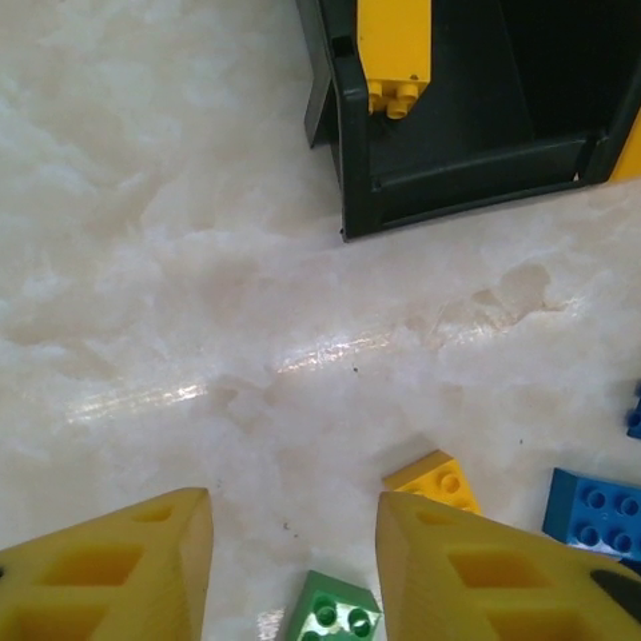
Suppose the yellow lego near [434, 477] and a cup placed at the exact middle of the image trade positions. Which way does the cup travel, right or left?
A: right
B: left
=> A: right
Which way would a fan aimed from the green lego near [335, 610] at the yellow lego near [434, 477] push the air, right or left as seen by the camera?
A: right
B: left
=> A: right
